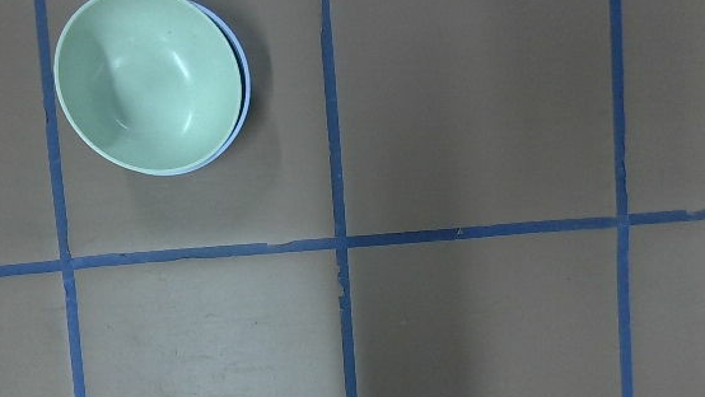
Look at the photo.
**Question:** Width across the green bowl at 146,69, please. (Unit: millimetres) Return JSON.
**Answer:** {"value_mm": 140}

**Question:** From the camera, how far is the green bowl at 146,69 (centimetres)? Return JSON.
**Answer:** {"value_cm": 49.1}

